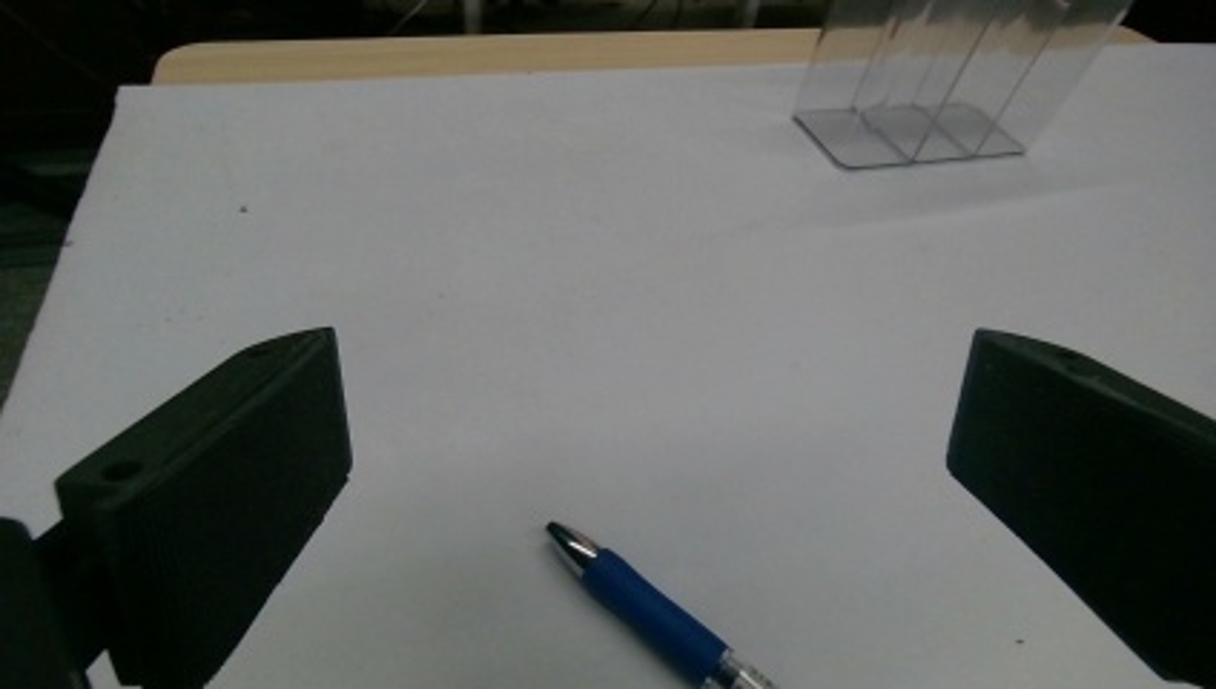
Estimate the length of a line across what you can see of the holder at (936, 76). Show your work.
True size ≈ 14.1 cm
Opposite edges: (801, 84), (1074, 84)
Size in the image = 1074 - 801 = 273 px
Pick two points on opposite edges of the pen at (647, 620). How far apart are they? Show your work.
True size ≈ 1.2 cm
Opposite edges: (637, 634), (666, 598)
Size in the image = √((666 - 637)² + (634 - 598)²) = 46 px
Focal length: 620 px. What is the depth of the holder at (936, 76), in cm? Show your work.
Distance = focal length × true size / size in the image = 620 × 14.1 / 273 = 32.0 cm
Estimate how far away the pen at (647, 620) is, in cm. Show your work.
Distance = focal length × true size / size in the image = 620 × 1.2 / 46 = 16.2 cm
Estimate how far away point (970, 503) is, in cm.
20.0
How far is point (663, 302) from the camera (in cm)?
24.5
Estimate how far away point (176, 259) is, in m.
0.233
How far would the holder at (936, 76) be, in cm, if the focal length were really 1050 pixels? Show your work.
Distance = focal length × true size / size in the image = 1050 × 14.1 / 273 = 54.2 cm
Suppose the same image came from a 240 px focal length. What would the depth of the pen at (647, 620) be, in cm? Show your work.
Distance = focal length × true size / size in the image = 240 × 1.2 / 46 = 6.3 cm
